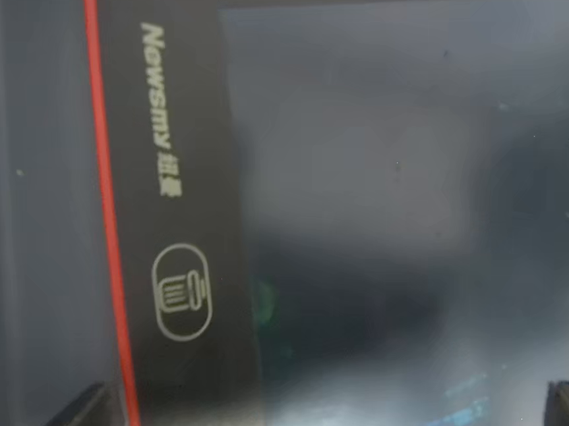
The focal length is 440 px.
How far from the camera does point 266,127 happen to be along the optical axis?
0.123 m

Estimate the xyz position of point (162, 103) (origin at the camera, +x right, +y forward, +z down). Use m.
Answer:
(-0.032, 0.122, -0.028)

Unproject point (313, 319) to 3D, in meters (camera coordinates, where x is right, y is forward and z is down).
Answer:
(0.009, 0.133, 0.028)

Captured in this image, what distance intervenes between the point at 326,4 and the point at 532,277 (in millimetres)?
104

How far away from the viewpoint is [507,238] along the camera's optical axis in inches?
5.43

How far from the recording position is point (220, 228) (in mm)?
128

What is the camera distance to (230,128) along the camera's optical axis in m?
0.123

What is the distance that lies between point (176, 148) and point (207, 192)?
14 millimetres

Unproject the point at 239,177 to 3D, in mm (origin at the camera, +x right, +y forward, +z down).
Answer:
(-12, 126, -10)

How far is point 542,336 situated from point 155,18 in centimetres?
14.9

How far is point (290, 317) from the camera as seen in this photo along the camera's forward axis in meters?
0.133

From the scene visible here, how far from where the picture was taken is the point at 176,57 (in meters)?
0.119

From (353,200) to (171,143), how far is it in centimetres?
5.4

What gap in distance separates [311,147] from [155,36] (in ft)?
0.165

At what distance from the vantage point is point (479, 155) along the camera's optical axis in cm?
13.3

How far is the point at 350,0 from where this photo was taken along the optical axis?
120 millimetres

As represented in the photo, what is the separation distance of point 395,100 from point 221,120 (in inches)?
2.01

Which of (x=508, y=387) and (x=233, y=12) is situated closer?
(x=233, y=12)

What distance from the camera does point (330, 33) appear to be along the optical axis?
121 mm

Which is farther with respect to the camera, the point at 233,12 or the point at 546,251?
the point at 546,251
